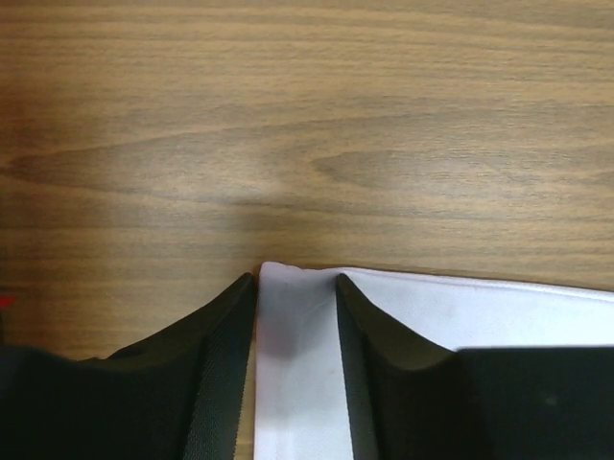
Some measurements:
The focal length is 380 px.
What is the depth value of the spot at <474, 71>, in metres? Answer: 0.142
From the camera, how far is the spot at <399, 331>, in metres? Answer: 0.089
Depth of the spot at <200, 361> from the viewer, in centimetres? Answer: 7.4
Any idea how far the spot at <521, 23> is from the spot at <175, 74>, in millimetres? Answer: 131
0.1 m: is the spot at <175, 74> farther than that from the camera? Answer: Yes.
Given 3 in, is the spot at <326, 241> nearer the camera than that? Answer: No.
